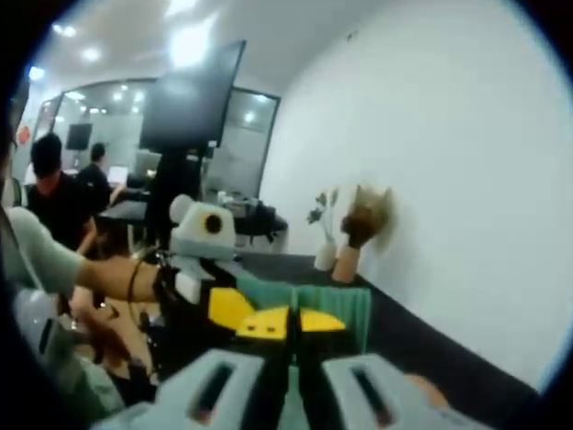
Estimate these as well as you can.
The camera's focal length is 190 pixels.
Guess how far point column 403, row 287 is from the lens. 53.9 centimeters
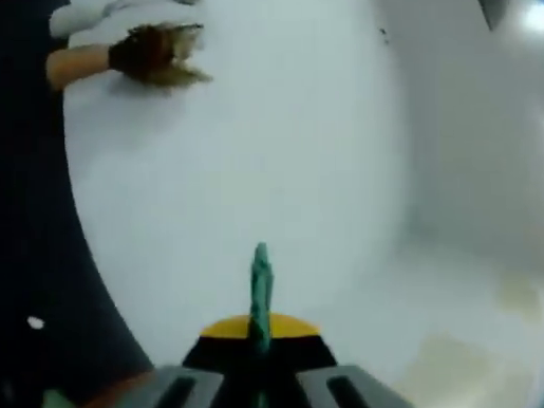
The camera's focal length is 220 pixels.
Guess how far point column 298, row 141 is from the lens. 70.0 centimeters
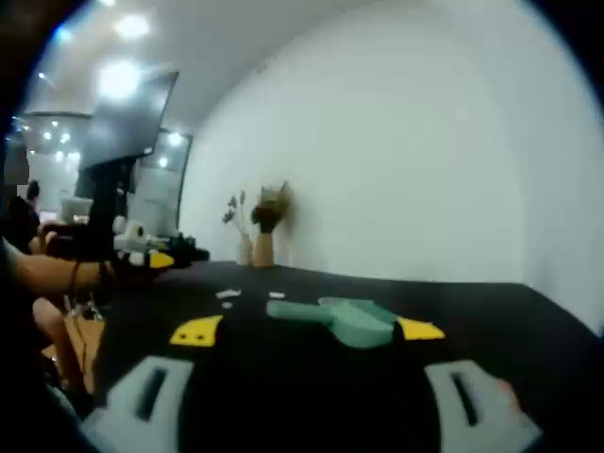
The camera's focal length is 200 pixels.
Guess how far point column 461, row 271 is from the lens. 43.9 centimeters
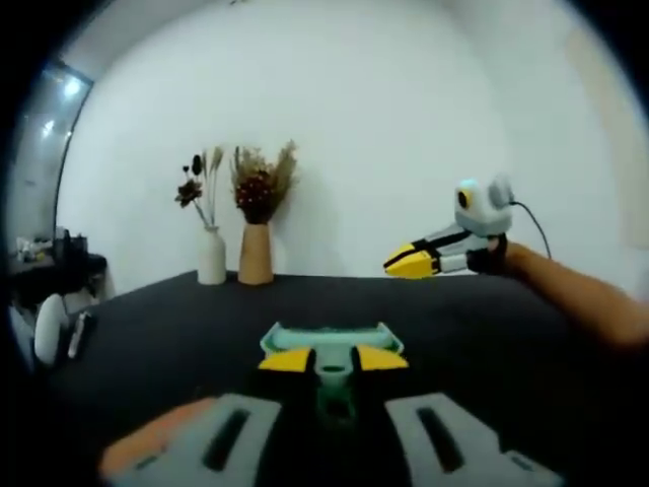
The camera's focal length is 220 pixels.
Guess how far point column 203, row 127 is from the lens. 57.0 centimeters
